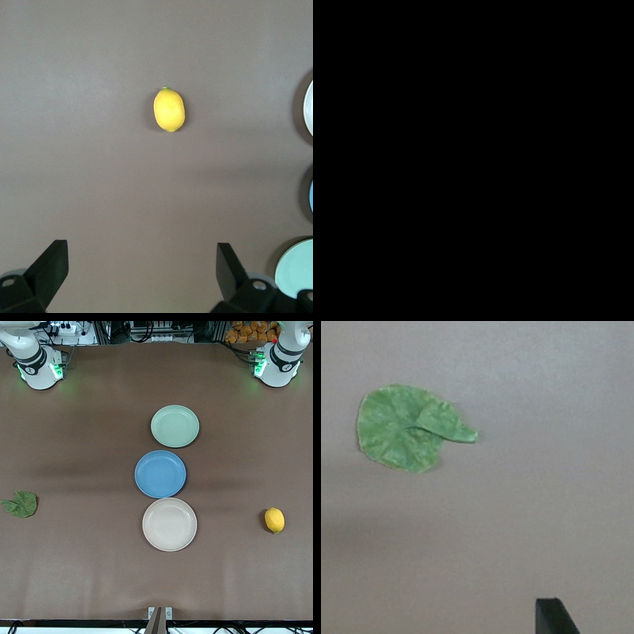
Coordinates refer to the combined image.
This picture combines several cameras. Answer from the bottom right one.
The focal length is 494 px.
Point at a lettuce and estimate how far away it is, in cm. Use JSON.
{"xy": [406, 427], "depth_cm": 61.0}
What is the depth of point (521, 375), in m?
0.606
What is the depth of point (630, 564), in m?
0.623
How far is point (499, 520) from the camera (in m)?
0.621
